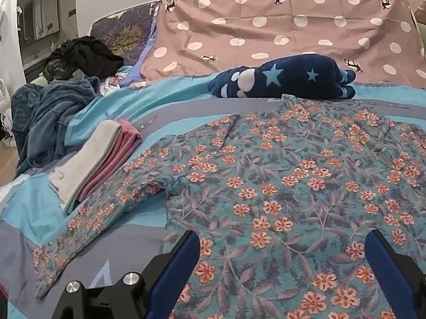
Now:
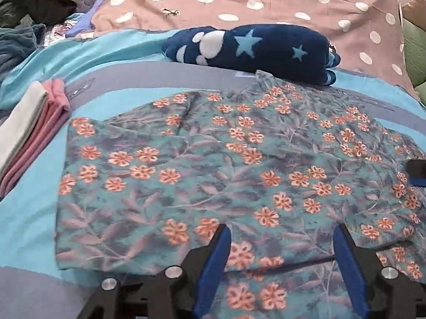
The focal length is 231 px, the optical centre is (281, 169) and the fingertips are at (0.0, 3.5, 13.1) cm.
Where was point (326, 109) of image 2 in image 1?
[337, 114]
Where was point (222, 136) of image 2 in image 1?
[256, 139]
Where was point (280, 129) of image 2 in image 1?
[299, 131]
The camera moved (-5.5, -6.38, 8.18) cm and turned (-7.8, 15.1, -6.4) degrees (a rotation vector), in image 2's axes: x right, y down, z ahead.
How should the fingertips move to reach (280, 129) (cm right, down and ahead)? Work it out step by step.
Same point in image 1: (299, 131)
Lens distortion: small
Without the rotation = (299, 131) rotated by (7.8, -15.1, 6.4) degrees = (243, 96)
Disparity in x = 243 - 280 = -37 px
Pixels from centre = 243 - 281 = -38 px
Depth = (focal length * move right - pixels from centre * move ahead) / disparity = (231 * (-5.5) - (-38) * 8.18) / (-37) = (-1270.5 - (-310.84)) / (-37) = -959.66 / (-37) = 25.9 cm
Right of the camera = (x - centre x) * depth / focal length = (280 - 281) * 25.9 / 231 = -0.1 cm
Down from the camera = (y - centre y) * depth / focal length = (129 - 169) * 25.9 / 231 = -4.5 cm
Offset = (right, down, depth) - fingertips = (-0.1, -4.5, 25.9) - (0.0, 3.5, 13.1) = (-0.1, -8.0, 12.8) cm
If I closed now, would that point be between the fingertips? no
